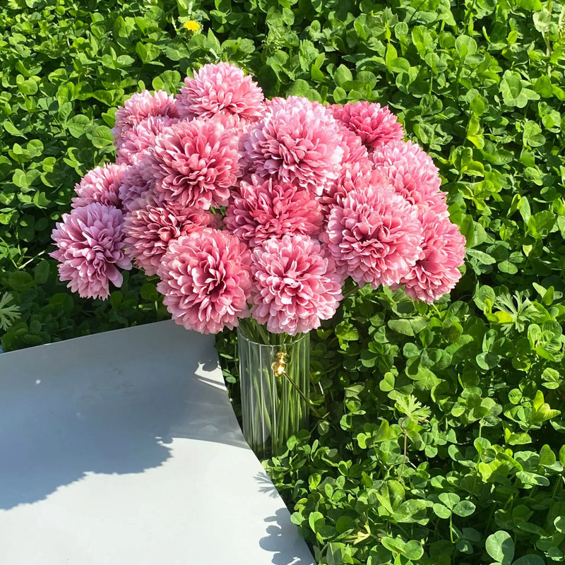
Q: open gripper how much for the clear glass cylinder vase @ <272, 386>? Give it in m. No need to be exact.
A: Close to 0.07 metres.
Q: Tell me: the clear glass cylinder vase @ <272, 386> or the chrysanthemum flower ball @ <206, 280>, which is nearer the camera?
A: The chrysanthemum flower ball is closer.
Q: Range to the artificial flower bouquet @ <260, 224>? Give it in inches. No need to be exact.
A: Around 36 inches.
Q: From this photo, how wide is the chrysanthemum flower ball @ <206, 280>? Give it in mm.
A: 92 millimetres
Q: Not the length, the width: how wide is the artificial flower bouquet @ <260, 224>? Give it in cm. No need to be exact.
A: About 36 centimetres, judging by the image.
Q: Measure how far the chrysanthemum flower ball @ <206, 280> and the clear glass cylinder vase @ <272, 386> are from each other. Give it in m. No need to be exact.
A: Estimated: 0.23 metres.
